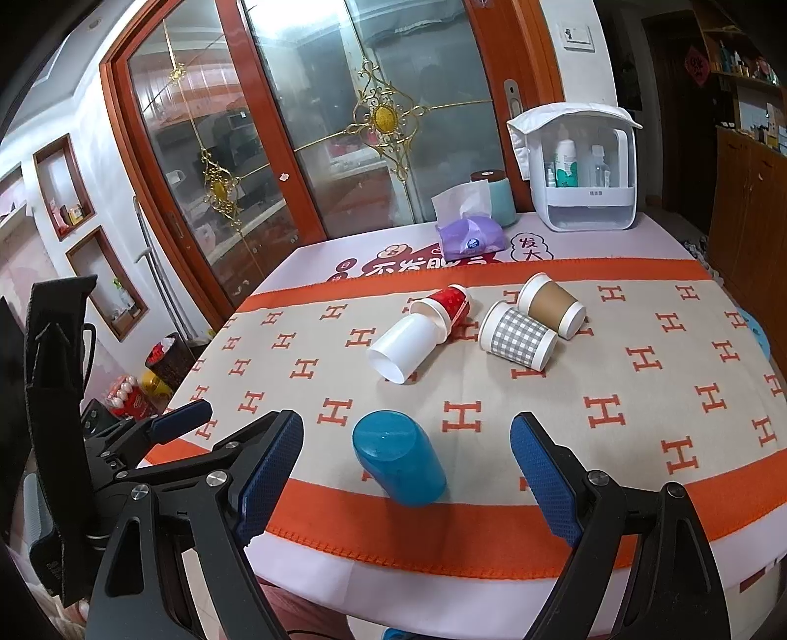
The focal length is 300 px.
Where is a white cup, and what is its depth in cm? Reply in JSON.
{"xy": [406, 345], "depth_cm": 40.2}
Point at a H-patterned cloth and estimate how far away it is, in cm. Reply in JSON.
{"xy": [638, 400], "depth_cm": 28.8}
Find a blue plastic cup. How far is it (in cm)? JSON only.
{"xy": [392, 447], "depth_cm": 23.4}
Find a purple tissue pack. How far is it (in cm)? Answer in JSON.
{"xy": [471, 236], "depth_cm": 60.8}
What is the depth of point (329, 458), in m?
0.356
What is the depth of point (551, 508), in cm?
7.8
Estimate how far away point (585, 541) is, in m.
0.053
